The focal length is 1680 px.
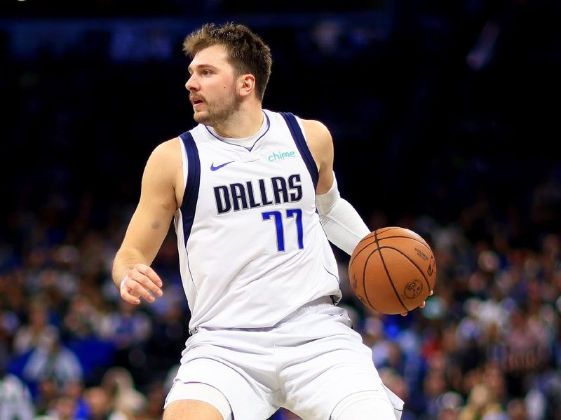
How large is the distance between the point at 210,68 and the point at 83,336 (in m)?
14.0

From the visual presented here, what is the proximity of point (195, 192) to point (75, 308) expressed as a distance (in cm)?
1468

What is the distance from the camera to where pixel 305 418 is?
7379 millimetres

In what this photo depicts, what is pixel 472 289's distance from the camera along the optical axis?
23297 mm

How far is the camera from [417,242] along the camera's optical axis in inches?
317

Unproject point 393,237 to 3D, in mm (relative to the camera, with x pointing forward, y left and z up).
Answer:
(8086, -541, -131)

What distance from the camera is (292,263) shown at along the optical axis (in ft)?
24.8

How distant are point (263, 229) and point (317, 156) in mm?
695

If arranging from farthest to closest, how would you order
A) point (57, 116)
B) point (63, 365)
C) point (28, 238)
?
point (57, 116)
point (28, 238)
point (63, 365)

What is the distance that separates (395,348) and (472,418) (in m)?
2.02

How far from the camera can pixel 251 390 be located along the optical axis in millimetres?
7199

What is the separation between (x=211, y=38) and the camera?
803 centimetres

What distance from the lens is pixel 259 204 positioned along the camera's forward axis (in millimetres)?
7613

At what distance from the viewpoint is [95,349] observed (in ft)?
70.2

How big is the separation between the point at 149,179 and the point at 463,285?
16087 mm

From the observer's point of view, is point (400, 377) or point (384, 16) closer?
point (400, 377)

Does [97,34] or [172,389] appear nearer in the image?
[172,389]

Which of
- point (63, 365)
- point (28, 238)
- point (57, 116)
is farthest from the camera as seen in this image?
point (57, 116)

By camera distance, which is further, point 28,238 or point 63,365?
point 28,238

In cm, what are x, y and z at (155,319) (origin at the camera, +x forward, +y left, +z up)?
(2233, 166, -145)

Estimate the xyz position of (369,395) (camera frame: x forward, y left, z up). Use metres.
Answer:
(6.95, -0.37, -0.76)

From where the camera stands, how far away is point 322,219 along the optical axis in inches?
346

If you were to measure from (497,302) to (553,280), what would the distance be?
1.11 metres
